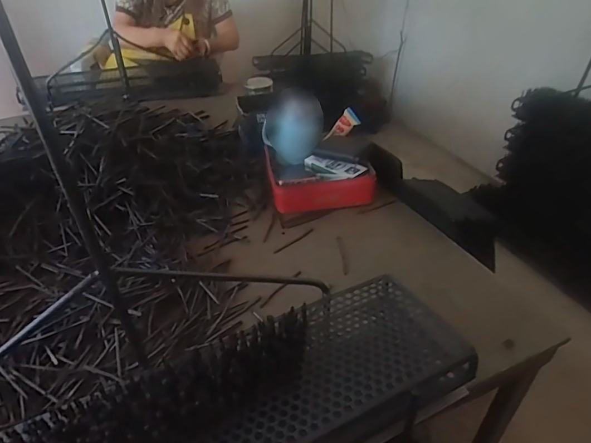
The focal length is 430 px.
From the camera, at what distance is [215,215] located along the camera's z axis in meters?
0.785

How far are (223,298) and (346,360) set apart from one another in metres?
0.241

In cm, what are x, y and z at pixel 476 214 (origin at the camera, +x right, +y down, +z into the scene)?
(30.0, -1.2, 72.1)

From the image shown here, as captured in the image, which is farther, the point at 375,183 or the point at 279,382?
the point at 375,183

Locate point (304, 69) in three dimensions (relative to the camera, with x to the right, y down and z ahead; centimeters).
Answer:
(4.5, -74.9, 209.4)

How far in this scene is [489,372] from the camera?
58.1 centimetres

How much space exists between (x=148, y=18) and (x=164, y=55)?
0.540ft

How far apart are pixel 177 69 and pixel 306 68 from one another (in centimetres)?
89.0

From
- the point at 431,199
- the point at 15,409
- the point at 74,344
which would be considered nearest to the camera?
the point at 15,409

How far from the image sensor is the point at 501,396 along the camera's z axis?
2.157 feet

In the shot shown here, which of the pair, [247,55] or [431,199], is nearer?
[431,199]

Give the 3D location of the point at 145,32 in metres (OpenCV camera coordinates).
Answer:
(-0.460, -0.579, 1.282)

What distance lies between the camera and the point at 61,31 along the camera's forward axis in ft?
5.708

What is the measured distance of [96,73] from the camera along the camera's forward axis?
1.505 meters

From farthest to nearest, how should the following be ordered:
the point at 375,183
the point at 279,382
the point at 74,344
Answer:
the point at 375,183 → the point at 74,344 → the point at 279,382

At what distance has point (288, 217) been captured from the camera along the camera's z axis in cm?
81.2

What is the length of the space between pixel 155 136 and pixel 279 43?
138.3 cm

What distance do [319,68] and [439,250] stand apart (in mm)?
1577

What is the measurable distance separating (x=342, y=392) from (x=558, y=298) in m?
1.168

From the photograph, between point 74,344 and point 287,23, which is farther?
point 287,23

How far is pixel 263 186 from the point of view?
0.894 m

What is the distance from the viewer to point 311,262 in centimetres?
69.5

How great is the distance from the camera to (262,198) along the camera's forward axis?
859 mm
